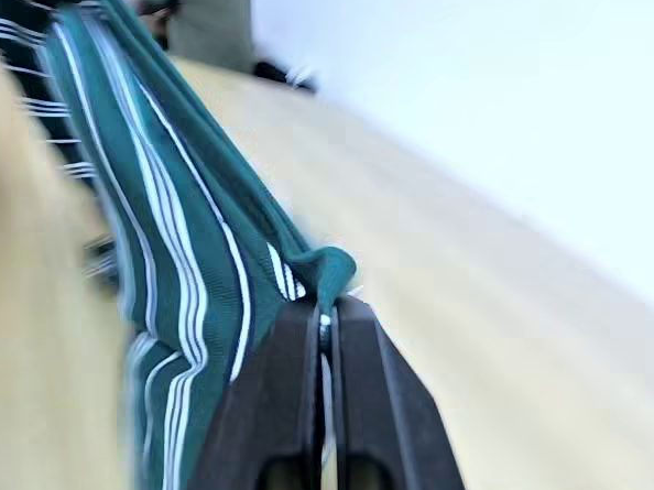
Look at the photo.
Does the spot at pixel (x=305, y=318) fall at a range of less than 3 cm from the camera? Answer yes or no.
No.
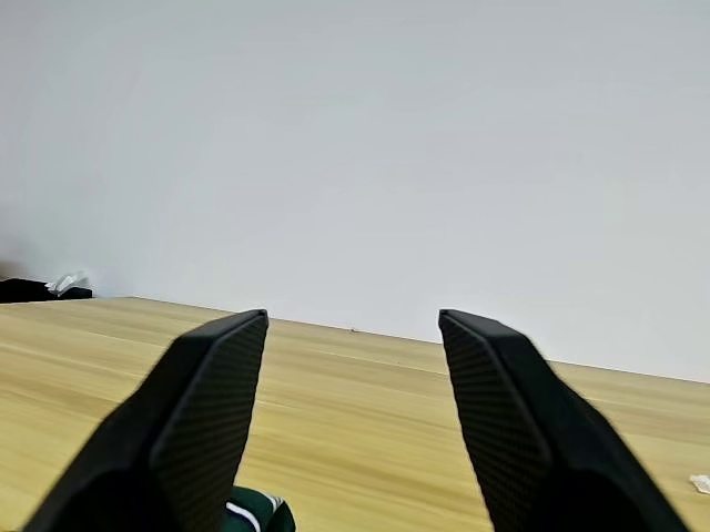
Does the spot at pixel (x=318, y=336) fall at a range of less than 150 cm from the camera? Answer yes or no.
Yes.
